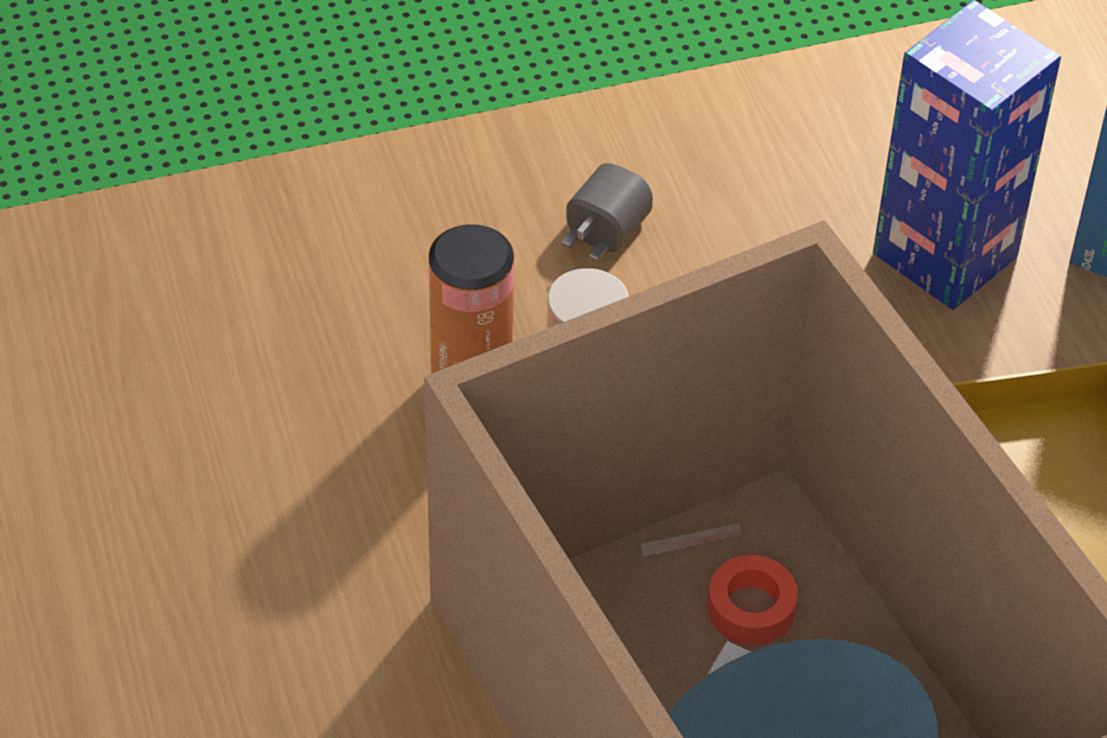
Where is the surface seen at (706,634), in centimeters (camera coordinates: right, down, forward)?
(9.3, 16.2, 175.0)

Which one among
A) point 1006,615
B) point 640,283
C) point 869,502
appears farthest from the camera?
point 640,283

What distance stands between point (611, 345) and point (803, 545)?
0.23m

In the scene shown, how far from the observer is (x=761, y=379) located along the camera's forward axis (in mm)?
1741

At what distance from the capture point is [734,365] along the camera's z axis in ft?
5.62

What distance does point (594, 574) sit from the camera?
1.78 m

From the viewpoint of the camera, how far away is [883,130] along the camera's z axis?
79.73 inches

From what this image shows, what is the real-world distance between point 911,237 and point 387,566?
420 millimetres

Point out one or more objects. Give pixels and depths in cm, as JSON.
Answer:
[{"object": "plug", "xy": [607, 209], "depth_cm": 191.9}]

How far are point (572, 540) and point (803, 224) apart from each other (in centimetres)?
32.7

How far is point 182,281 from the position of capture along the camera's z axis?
1925 millimetres

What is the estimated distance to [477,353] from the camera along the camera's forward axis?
1.80 meters

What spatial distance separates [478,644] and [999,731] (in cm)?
31.0

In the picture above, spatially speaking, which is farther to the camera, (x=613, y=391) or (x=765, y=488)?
(x=765, y=488)

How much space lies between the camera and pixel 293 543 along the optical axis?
1.79 meters

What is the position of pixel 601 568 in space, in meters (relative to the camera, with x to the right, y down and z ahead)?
(0.030, 0.124, 1.780)

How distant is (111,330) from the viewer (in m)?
1.90

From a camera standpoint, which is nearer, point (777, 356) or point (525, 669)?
point (525, 669)
